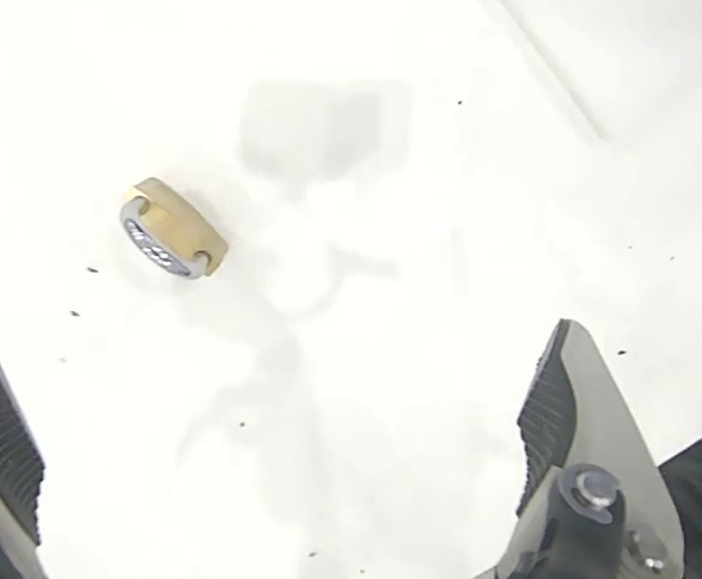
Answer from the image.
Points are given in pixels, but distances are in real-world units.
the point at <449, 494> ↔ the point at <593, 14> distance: 229 mm
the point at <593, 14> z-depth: 236 mm
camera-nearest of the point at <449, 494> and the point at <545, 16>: the point at <545, 16>
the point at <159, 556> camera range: 301 mm
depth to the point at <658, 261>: 273 mm
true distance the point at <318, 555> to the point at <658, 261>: 224 mm
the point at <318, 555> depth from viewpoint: 310 mm
